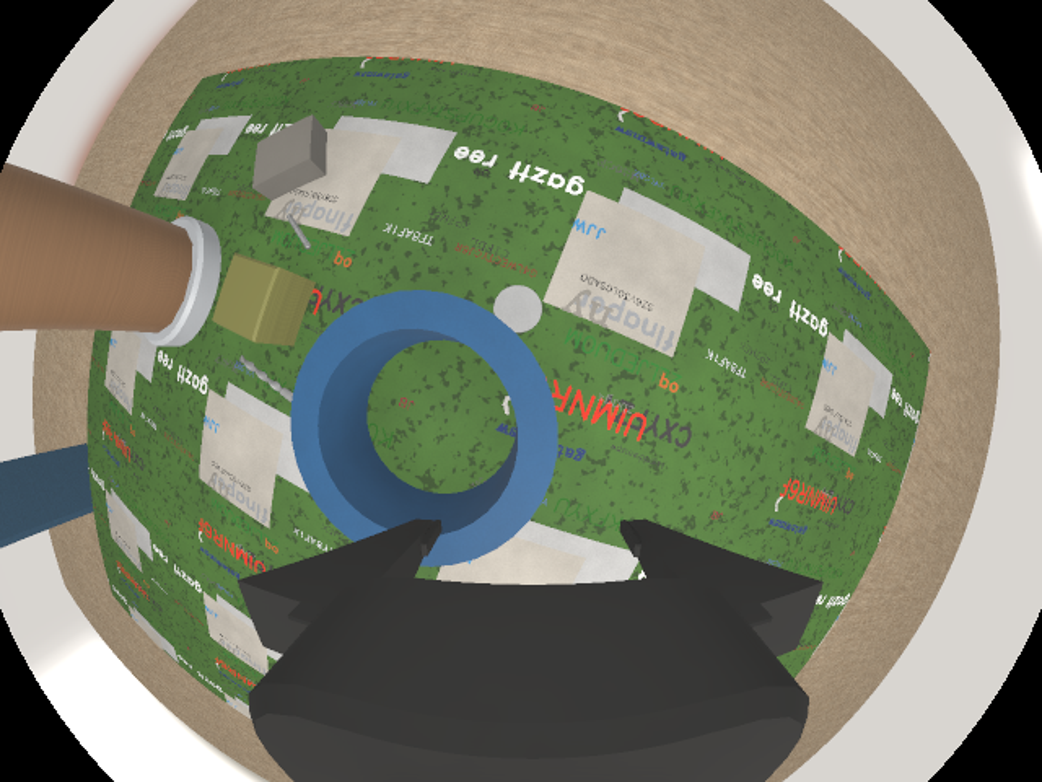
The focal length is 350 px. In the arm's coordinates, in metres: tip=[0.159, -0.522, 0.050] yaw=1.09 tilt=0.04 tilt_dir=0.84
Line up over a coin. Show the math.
Coin: at (518, 308)
Where the gripper would land: (526, 482)
Offset right in the image ≈ -0.004 m
Offset up in the image ≈ 0.084 m
Image right, in the arm's axes = (cos(yaw), sin(yaw)) = (cos(1.09), sin(1.09)) = (0.462, 0.887)
Image up, in the arm's axes = (-sin(yaw), cos(yaw)) = (-0.887, 0.462)
Move = offset right × image right + offset up × image up = -0.004 × (0.462, 0.887) + 0.084 × (-0.887, 0.462) = (-0.076, 0.035) m
New position = tip + move = (0.159, -0.522) + (-0.076, 0.035) = (0.083, -0.487) m
Length of the move = √((-0.076)² + 0.035²) = 0.084 m
Lined up already (within 0.02 m)? 0.084 ≥ 0.02, so no
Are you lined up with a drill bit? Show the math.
Drill bit: at (266, 378)
Where the gripper would land: (526, 482)
Offset right in the image ≈ -0.144 m
Offset up in the image ≈ 0.052 m
Image right, in the arm's axes = (cos(yaw), sin(yaw)) = (cos(1.09), sin(1.09)) = (0.462, 0.887)
Image up, in the arm's axes = (-sin(yaw), cos(yaw)) = (-0.887, 0.462)
Move = offset right × image right + offset up × image up = -0.144 × (0.462, 0.887) + 0.052 × (-0.887, 0.462) = (-0.113, -0.104) m
New position = tip + move = (0.159, -0.522) + (-0.113, -0.104) = (0.046, -0.626) m
Length of the move = √((-0.113)² + (-0.104)²) = 0.154 m
Lined up (within 0.02 m)? 0.154 ≥ 0.02, so no
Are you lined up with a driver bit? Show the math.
Driver bit: at (298, 232)
Where the gripper would land: (526, 482)
Offset right in the image ≈ -0.128 m
Offset up in the image ≈ 0.134 m
Image right, in the arm's axes = (cos(yaw), sin(yaw)) = (cos(1.09), sin(1.09)) = (0.462, 0.887)
Image up, in the arm's axes = (-sin(yaw), cos(yaw)) = (-0.887, 0.462)
Move = offset right × image right + offset up × image up = -0.128 × (0.462, 0.887) + 0.134 × (-0.887, 0.462) = (-0.178, -0.052) m
New position = tip + move = (0.159, -0.522) + (-0.178, -0.052) = (-0.019, -0.574) m
Length of the move = √((-0.178)² + (-0.052)²) = 0.185 m
Lined up (within 0.02 m)? 0.185 ≥ 0.02, so no
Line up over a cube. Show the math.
Cube: at (262, 302)
Where the gripper would land: (526, 482)
Offset right in the image ≈ -0.120 m
Offset up in the image ≈ 0.087 m
Image right, in the arm's axes = (cos(yaw), sin(yaw)) = (cos(1.09), sin(1.09)) = (0.462, 0.887)
Image up, in the arm's axes = (-sin(yaw), cos(yaw)) = (-0.887, 0.462)
Move = offset right × image right + offset up × image up = -0.120 × (0.462, 0.887) + 0.087 × (-0.887, 0.462) = (-0.133, -0.066) m
New position = tip + move = (0.159, -0.522) + (-0.133, -0.066) = (0.026, -0.588) m
Length of the move = √((-0.133)² + (-0.066)²) = 0.148 m
Lined up already (within 0.02 m)? 0.148 ≥ 0.02, so no
